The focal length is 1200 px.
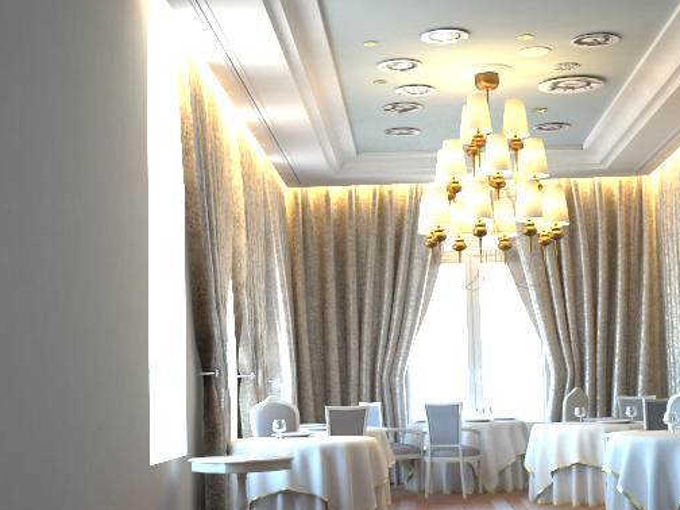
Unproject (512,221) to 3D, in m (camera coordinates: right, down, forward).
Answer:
(1.72, -0.33, 11.95)

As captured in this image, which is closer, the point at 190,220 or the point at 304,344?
the point at 190,220

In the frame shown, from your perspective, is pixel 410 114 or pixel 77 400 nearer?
pixel 77 400

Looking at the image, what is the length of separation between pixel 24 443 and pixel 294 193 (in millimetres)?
10937

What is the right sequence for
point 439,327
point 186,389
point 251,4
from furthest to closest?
1. point 439,327
2. point 186,389
3. point 251,4

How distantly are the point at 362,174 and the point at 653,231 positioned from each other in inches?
162

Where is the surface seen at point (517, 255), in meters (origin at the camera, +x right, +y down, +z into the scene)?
(2.44, 0.01, 16.45)

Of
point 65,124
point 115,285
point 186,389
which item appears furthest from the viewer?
point 186,389

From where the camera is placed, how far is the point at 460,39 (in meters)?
10.5

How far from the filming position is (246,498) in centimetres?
929

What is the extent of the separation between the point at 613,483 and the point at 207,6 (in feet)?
17.0

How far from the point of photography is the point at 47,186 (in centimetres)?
634

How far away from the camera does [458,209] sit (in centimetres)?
1193

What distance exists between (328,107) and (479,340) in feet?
17.0

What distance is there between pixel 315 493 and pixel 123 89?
12.9ft

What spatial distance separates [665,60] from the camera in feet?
36.5

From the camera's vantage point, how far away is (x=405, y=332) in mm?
16114

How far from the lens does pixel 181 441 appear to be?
9.92 metres

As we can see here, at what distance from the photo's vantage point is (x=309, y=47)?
10482 millimetres

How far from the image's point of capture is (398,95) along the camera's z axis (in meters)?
12.5

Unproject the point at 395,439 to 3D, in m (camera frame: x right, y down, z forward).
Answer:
(0.75, 2.48, 16.12)

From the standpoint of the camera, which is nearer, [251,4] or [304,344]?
[251,4]

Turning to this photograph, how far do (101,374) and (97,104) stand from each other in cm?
166
